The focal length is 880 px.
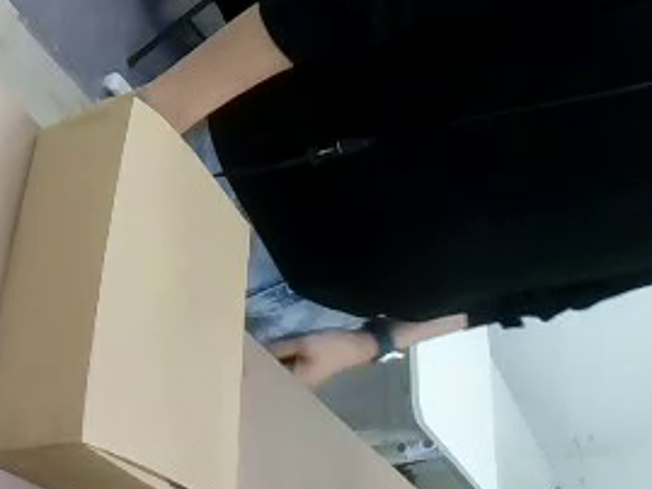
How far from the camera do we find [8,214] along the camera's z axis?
56.2 cm

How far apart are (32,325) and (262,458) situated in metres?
0.385

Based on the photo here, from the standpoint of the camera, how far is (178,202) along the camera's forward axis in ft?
1.989

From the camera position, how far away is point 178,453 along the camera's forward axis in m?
0.537

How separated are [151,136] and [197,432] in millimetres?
199

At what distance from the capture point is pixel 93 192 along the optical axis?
53.9cm

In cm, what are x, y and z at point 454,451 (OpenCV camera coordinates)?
(23.9, 38.7, 160.0)

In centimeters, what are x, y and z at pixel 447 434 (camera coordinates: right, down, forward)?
(22.2, 35.0, 158.1)

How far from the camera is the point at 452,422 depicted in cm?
161.9

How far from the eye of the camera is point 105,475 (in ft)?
1.658

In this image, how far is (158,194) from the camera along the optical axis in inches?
22.91

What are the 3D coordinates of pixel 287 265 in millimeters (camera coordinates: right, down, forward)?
(-43, 22, 962)

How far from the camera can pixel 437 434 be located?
1.512m

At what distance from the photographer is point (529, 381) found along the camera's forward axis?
12.597 feet
